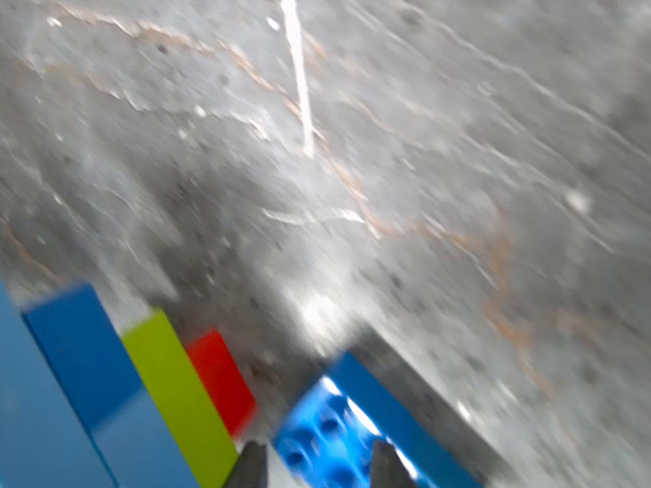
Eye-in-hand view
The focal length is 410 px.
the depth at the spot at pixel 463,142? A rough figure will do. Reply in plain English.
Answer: The camera's distance to the spot at pixel 463,142 comes out to 113 mm.
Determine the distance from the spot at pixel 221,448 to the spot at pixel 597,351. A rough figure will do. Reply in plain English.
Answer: The direct distance between the spot at pixel 221,448 and the spot at pixel 597,351 works out to 113 mm.
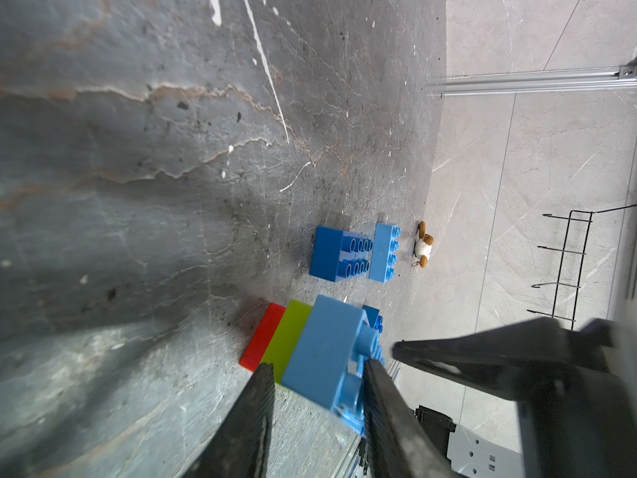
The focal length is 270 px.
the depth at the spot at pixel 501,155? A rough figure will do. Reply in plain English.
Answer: The camera's distance to the spot at pixel 501,155 comes out to 719 mm.
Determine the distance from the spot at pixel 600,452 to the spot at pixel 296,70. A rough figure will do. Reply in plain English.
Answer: The direct distance between the spot at pixel 600,452 and the spot at pixel 296,70 works out to 191 mm.
